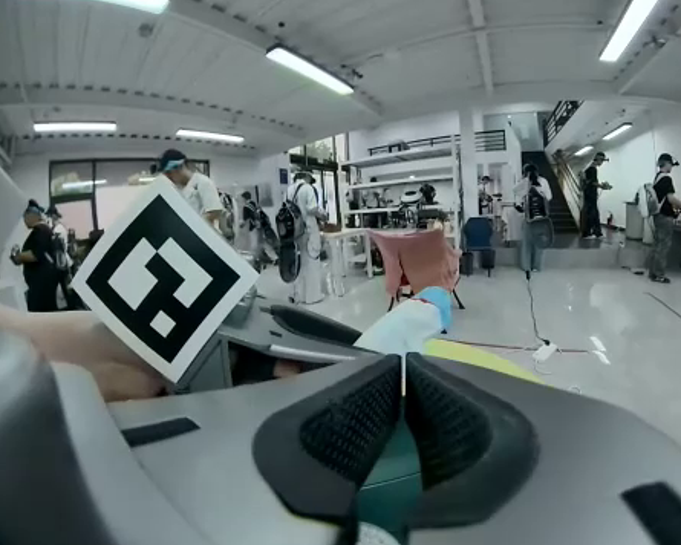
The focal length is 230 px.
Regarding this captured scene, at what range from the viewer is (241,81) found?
2620 mm

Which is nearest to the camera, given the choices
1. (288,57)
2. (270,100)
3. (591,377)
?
(591,377)

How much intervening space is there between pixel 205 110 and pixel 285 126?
1.689m

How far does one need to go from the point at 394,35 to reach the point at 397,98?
1.636 meters

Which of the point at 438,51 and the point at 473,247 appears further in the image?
the point at 473,247

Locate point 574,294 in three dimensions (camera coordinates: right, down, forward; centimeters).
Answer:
(252.7, 34.6, 175.4)

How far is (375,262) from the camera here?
12.472 feet

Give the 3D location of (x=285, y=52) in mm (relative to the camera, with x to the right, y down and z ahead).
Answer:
(-655, -2004, 1678)

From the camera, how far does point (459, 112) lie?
110.62 inches

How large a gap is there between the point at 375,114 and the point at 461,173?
188.0cm

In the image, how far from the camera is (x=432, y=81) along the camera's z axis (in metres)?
2.560

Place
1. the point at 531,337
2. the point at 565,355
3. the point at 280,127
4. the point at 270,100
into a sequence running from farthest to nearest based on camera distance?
1. the point at 280,127
2. the point at 270,100
3. the point at 531,337
4. the point at 565,355

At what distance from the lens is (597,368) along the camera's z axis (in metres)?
0.882

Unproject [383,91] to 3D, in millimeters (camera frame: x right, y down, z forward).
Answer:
(537, -2871, 2998)

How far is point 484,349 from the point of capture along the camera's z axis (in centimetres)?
147.0

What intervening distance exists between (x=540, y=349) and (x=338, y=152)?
219.66 inches

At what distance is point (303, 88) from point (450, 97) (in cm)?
234.5

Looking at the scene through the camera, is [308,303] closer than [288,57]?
No

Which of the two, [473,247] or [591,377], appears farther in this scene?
[473,247]

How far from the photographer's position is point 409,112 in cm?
331.4

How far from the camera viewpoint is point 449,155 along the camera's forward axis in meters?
3.142

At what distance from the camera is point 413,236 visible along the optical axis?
1.592 meters

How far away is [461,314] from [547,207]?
2056 mm
